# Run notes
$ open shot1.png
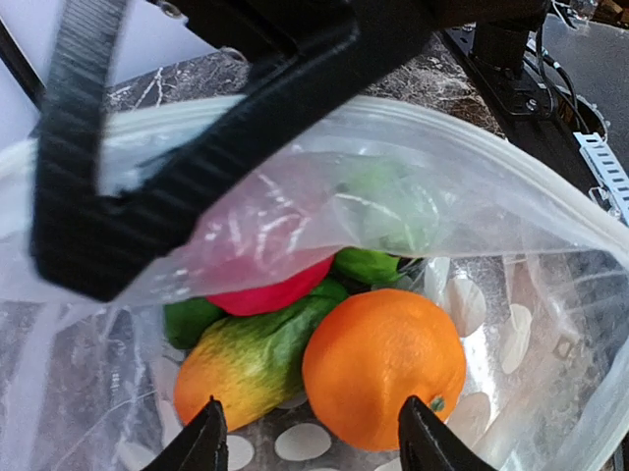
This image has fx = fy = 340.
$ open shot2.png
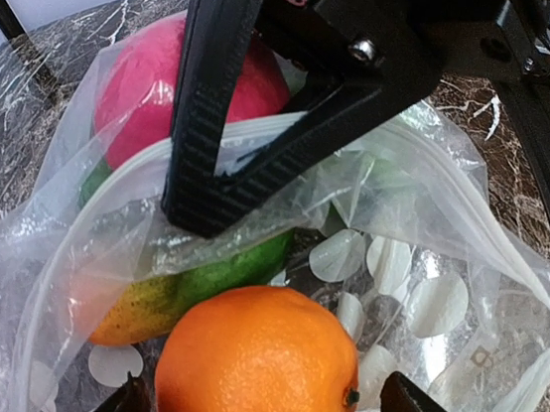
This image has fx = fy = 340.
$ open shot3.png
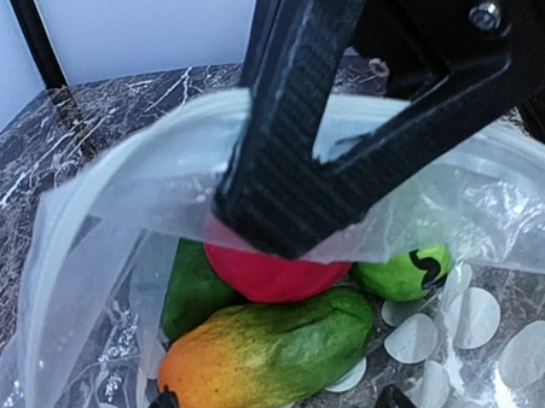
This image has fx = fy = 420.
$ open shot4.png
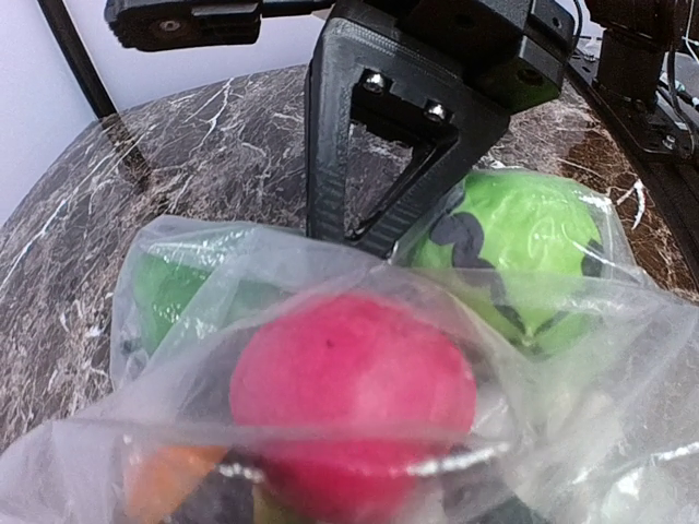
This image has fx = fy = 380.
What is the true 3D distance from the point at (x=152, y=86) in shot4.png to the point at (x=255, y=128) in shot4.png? 38.0 centimetres
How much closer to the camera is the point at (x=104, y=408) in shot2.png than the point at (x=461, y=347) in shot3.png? 15.0 centimetres
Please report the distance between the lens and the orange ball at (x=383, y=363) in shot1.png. 11.1 centimetres
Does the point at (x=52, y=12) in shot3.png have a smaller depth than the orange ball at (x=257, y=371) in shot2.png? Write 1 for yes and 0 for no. 0
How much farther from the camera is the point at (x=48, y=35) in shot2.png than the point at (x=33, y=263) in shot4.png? 10.8 centimetres
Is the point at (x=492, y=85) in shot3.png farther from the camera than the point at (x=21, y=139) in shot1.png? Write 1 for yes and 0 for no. 0
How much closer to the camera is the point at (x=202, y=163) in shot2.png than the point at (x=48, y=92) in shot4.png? 37.4 centimetres
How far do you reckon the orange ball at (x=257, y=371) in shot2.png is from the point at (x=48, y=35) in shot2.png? 55.4 centimetres
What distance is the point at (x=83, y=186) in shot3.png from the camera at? 5.9 centimetres
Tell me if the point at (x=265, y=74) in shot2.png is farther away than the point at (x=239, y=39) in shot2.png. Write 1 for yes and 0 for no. 1
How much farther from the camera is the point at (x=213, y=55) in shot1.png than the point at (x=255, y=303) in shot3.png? 23.2 centimetres
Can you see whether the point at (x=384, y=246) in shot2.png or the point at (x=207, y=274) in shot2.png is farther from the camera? the point at (x=384, y=246) in shot2.png
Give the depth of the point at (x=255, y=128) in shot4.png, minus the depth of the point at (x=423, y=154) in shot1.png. 27.1 centimetres
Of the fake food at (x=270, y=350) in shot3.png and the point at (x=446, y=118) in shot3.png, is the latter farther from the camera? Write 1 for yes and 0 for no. 0
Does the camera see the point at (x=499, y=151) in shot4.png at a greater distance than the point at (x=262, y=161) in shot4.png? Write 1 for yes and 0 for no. 0
